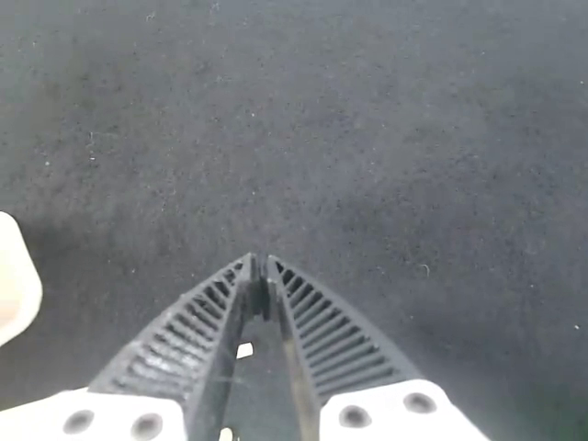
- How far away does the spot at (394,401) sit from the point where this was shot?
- 7.7 cm
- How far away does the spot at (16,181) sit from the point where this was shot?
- 23.3 cm
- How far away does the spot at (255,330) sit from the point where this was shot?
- 17.8 cm
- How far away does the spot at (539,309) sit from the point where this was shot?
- 15.9 cm
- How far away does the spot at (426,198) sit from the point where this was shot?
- 18.1 cm
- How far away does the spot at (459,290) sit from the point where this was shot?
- 16.7 cm
